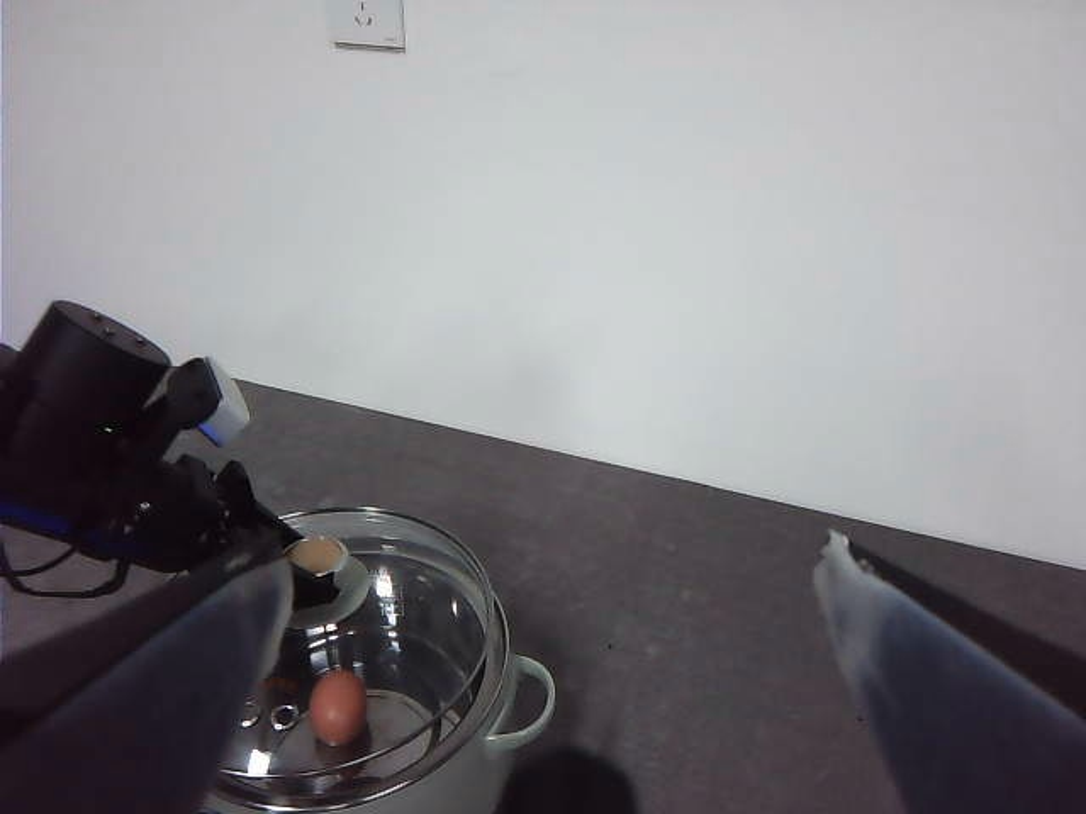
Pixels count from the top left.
The span of the egg seen at column 336, row 702 from edge to edge is 1.5 in.
In the real scene, the lid seen at column 413, row 640 and the egg seen at column 336, row 702 are separated by 3.9 in, point to point.
Of the lid seen at column 413, row 640 and the egg seen at column 336, row 702, the one sitting further away is the lid.
